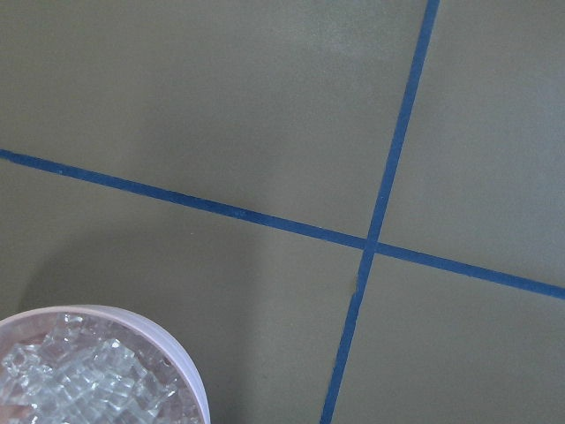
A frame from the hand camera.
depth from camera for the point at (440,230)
14.5 inches
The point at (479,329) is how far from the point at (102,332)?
12.8 inches
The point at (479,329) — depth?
14.5 inches
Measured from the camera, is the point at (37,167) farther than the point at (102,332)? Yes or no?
Yes
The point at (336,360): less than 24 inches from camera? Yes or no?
Yes
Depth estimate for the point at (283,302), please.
14.7 inches
